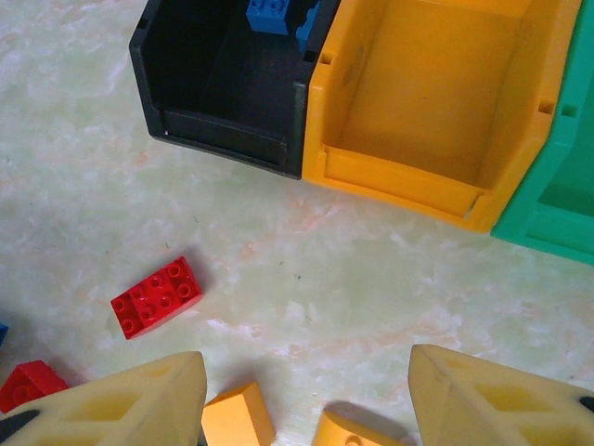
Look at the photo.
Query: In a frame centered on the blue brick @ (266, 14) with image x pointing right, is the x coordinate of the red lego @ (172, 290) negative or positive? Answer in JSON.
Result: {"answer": "negative"}
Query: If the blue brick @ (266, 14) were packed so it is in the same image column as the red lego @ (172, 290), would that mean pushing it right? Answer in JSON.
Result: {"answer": "no"}
